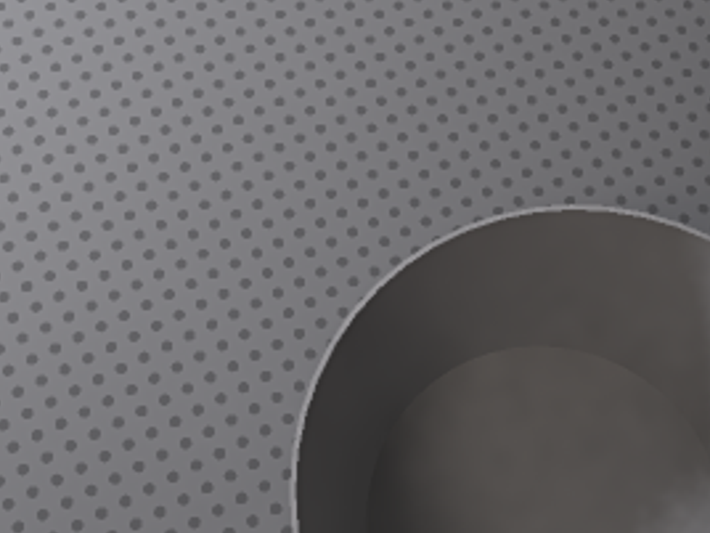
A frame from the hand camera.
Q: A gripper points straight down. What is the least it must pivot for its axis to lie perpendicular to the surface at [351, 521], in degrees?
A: 75°
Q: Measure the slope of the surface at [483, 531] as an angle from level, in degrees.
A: 0°
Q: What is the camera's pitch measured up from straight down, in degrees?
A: 22°
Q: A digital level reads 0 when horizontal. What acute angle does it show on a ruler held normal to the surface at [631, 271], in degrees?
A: 13°
